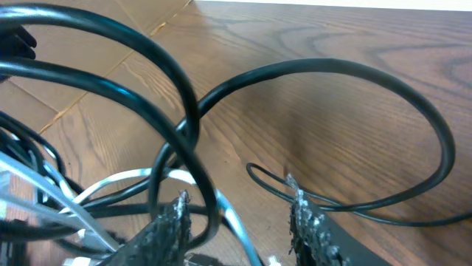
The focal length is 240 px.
How far is it from the fingertips to the wooden side board at column 321, row 123, in inches? Answer in JSON. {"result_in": 10.1}
